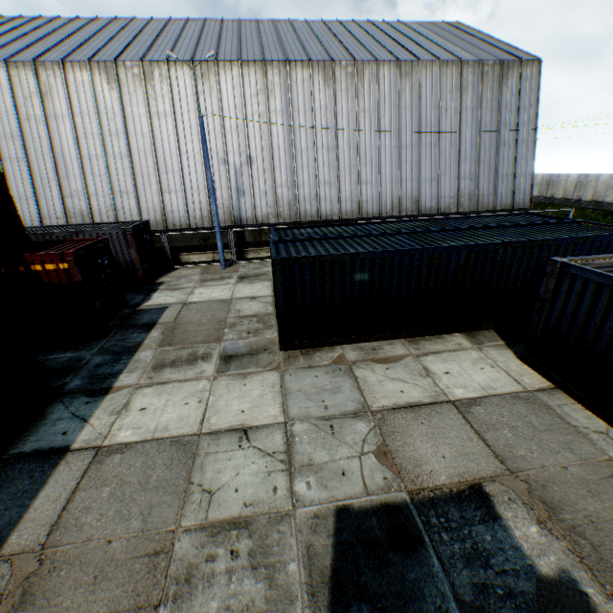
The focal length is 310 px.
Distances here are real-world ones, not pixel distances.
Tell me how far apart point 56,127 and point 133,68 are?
19.0 feet

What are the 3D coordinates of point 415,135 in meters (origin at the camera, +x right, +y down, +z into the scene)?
(7.38, -11.61, 20.81)

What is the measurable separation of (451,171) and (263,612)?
970 inches

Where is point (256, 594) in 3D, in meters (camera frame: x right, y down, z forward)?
(-0.68, 3.89, 4.14)

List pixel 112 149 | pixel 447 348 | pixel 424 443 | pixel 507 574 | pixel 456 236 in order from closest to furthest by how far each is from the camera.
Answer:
pixel 507 574
pixel 424 443
pixel 447 348
pixel 456 236
pixel 112 149

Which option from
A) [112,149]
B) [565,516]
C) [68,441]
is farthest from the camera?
[112,149]

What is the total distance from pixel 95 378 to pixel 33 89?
64.8 feet

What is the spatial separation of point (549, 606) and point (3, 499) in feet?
28.6

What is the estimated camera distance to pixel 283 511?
5133mm

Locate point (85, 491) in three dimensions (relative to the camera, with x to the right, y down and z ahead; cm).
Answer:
(-403, 338, 560)

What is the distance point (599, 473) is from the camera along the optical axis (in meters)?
5.54

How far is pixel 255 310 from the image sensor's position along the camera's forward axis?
41.4 ft

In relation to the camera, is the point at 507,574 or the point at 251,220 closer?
the point at 507,574

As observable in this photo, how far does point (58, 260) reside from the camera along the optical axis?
10320 mm

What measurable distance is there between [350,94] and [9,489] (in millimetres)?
23743

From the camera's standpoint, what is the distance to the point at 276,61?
62.3 feet

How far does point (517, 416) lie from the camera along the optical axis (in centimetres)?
687

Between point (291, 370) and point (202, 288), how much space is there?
27.9 ft

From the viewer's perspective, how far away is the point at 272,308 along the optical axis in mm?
12727

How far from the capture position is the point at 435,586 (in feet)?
13.6

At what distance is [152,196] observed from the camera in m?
19.5

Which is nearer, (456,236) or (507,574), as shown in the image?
(507,574)

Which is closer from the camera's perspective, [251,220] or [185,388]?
[185,388]
